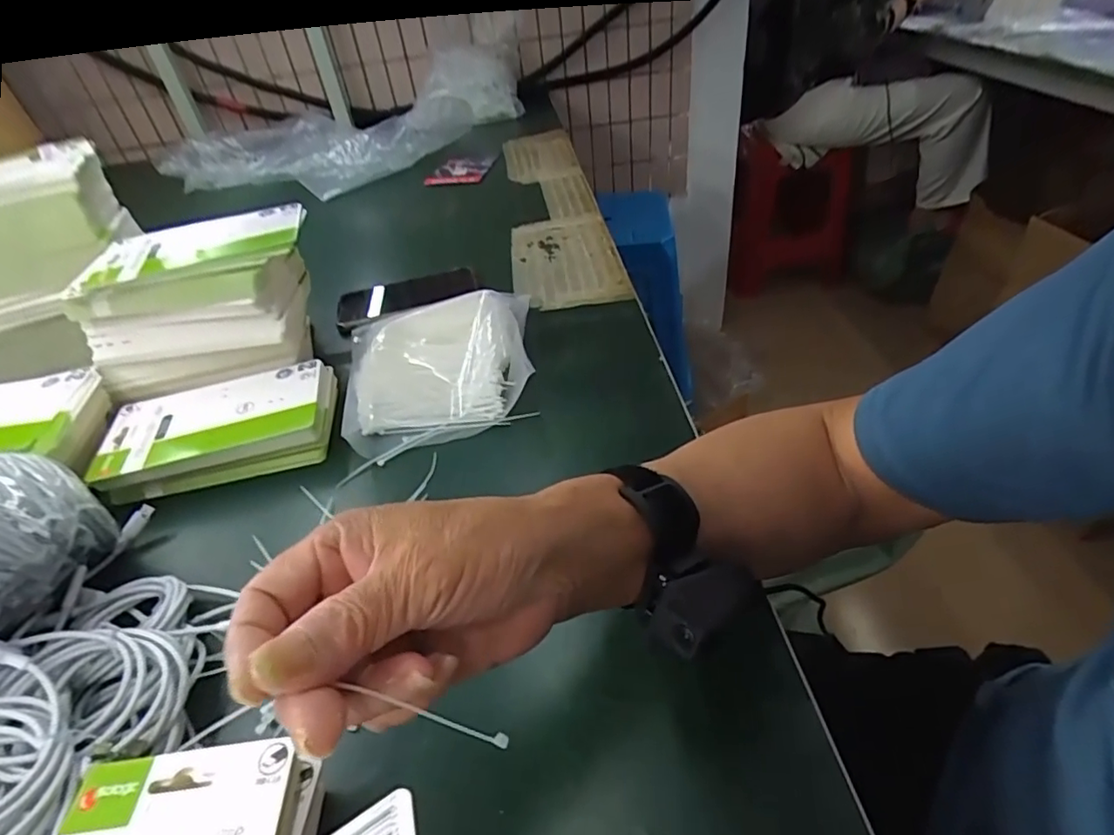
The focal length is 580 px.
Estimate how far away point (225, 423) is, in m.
0.497
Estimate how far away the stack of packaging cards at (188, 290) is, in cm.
56.4
